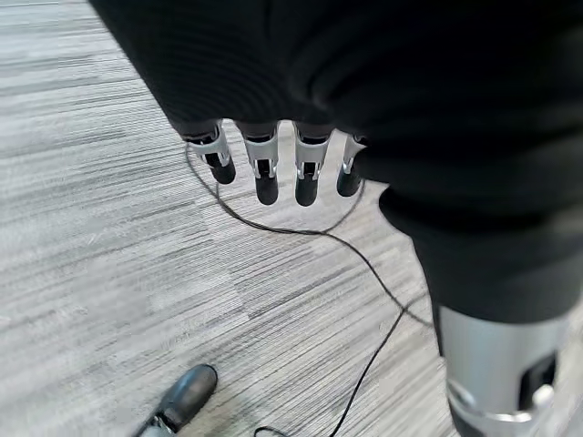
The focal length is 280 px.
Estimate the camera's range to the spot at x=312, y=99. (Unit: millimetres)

roughly 73 millimetres

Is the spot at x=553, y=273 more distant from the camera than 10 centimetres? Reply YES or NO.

NO

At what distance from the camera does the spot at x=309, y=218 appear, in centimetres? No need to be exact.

roughly 73 centimetres

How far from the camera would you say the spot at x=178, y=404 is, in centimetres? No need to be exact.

roughly 51 centimetres

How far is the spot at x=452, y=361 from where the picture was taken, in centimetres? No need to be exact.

roughly 10 centimetres

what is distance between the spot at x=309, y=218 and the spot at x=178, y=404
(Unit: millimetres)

roughly 478 millimetres

